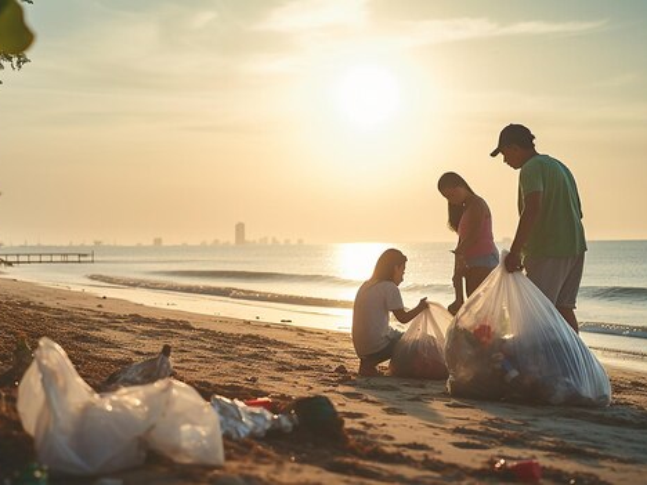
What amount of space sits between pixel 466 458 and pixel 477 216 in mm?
3654

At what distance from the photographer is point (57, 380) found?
3.48 m

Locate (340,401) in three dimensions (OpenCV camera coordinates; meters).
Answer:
(0.12, 1.11, 6.00)

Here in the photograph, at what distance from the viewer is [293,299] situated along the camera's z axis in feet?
89.7

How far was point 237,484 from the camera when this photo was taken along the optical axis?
339 centimetres

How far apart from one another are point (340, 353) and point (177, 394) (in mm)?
6861

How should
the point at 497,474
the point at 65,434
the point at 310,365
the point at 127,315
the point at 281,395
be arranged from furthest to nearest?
the point at 127,315, the point at 310,365, the point at 281,395, the point at 497,474, the point at 65,434

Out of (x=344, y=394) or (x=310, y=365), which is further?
(x=310, y=365)

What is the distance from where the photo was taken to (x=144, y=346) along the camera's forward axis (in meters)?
9.22

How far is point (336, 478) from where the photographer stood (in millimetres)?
3673

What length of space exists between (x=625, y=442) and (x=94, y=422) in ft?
10.4

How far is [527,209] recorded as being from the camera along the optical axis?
6.71 metres

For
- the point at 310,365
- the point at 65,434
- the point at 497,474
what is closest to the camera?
the point at 65,434

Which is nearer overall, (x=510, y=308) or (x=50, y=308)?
(x=510, y=308)

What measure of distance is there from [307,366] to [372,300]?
112 centimetres

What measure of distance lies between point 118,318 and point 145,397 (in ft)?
33.3

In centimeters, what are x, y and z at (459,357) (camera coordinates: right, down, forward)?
(102, 86, 645)

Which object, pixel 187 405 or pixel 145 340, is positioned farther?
pixel 145 340

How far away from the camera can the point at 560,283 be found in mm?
6840

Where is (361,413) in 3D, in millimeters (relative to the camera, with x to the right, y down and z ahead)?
(243, 1098, 5493)

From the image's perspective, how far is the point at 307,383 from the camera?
701 cm

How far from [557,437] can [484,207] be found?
311 cm

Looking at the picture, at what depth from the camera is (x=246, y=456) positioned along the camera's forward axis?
388 centimetres
